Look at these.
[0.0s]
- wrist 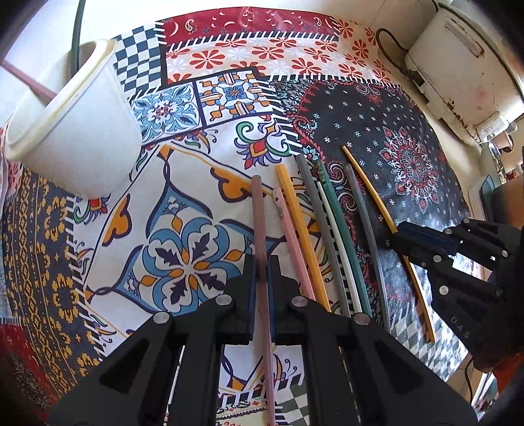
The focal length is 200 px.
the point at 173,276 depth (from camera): 116 mm
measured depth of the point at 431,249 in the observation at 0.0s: 107 mm
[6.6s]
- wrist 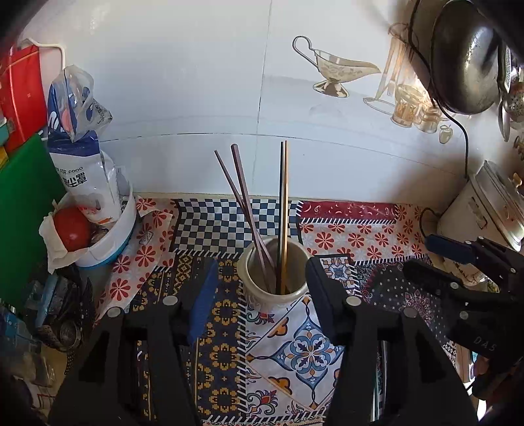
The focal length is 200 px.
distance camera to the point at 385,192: 384 mm
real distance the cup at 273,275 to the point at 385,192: 309 mm
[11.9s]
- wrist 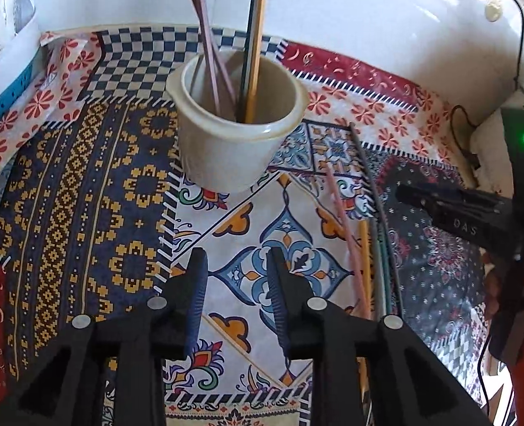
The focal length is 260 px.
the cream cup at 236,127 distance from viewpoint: 138 mm
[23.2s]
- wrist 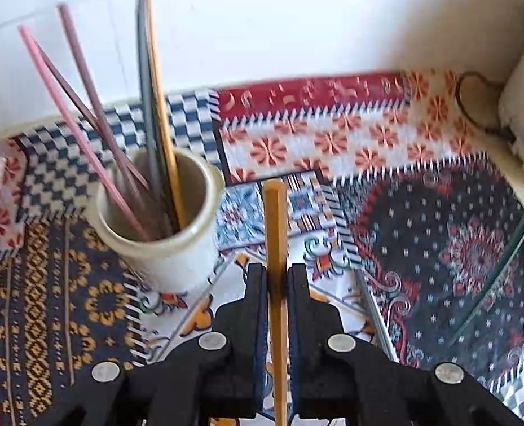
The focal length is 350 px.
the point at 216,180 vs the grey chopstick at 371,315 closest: the point at 216,180
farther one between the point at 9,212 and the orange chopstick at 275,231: the point at 9,212
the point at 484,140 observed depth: 412 mm
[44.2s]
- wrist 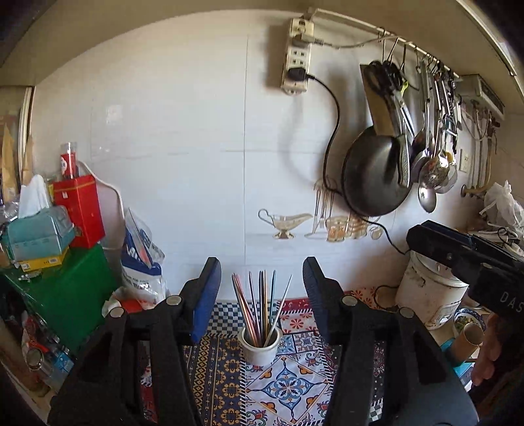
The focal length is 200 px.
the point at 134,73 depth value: 338 mm
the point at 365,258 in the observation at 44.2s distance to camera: 548 mm
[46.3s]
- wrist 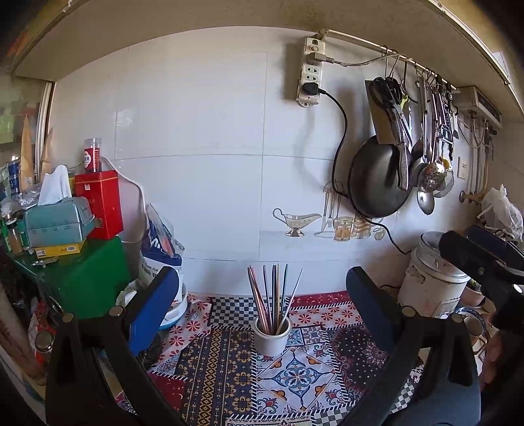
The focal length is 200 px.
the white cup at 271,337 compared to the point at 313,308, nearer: the white cup at 271,337
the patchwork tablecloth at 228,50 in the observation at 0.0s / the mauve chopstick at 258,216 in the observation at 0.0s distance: 206 mm
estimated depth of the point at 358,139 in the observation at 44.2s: 381 mm
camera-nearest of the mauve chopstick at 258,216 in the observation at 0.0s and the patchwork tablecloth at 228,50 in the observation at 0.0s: the mauve chopstick
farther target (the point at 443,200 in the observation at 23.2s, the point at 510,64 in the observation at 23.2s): the point at 510,64 in the observation at 23.2s
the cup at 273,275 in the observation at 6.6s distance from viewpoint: 269 mm
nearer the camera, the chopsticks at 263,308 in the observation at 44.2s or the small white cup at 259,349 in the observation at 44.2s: the small white cup
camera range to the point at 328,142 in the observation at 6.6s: 300 mm
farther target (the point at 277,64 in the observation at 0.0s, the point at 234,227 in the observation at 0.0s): the point at 277,64 in the observation at 0.0s
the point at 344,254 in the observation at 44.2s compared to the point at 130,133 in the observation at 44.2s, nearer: the point at 130,133 in the observation at 44.2s
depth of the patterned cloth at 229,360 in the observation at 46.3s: 390 mm
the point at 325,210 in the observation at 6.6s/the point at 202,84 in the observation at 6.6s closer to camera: the point at 202,84 in the observation at 6.6s
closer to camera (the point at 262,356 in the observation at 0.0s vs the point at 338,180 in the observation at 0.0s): the point at 262,356 in the observation at 0.0s
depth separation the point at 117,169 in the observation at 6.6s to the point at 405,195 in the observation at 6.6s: 112 mm
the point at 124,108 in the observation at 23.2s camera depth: 340 mm
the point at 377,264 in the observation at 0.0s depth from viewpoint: 136 mm
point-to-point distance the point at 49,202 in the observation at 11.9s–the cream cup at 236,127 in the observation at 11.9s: 184 mm
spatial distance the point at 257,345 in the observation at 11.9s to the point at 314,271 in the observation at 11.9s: 81 mm
